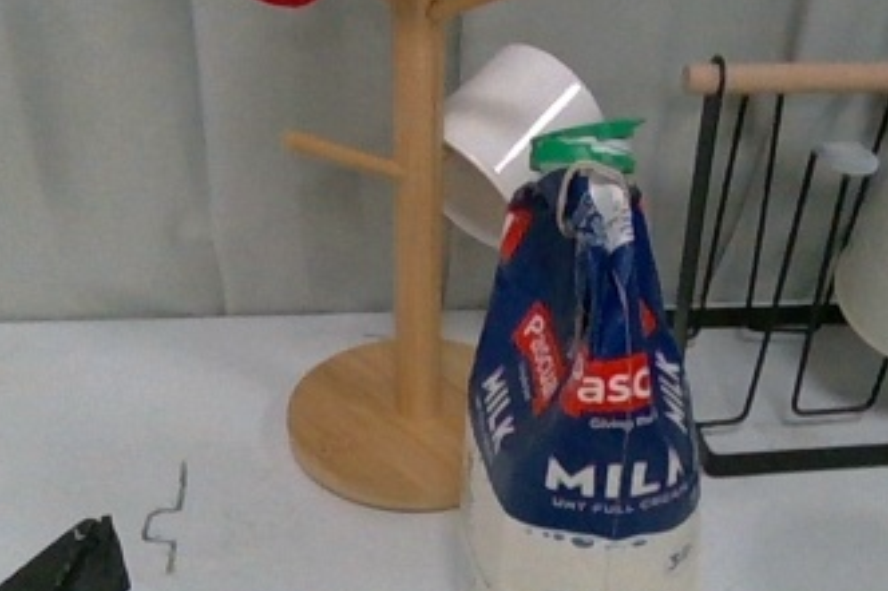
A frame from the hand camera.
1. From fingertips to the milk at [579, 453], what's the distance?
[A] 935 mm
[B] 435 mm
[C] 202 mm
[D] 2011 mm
[C] 202 mm
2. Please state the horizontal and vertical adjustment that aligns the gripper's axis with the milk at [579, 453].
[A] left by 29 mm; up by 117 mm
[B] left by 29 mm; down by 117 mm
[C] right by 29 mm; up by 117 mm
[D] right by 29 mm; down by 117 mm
[D] right by 29 mm; down by 117 mm
